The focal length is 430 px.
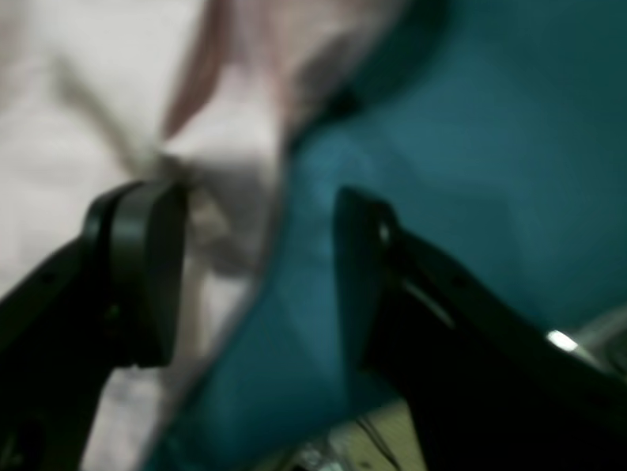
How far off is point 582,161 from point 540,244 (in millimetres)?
21

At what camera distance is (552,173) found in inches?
4.29

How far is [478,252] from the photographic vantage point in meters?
0.113

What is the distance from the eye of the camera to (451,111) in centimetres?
11.5

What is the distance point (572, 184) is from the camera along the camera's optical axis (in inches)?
4.25

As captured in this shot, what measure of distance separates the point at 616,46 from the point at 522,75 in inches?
0.74

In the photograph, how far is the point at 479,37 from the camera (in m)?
0.114

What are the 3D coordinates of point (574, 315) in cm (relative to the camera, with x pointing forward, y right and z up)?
(10.9, 6.0, -1.9)

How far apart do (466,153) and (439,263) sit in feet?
0.139

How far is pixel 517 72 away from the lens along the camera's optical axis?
0.111m

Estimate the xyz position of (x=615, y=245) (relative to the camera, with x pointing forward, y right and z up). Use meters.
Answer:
(0.106, 0.067, -0.002)

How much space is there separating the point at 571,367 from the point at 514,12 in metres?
0.088

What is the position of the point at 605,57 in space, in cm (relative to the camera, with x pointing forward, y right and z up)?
(10.7, 6.5, 4.0)

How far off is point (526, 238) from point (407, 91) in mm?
47

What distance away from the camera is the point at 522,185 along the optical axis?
0.363 ft

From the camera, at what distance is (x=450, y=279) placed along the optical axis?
3.10 inches

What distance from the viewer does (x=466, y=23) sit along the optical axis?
11.5 cm
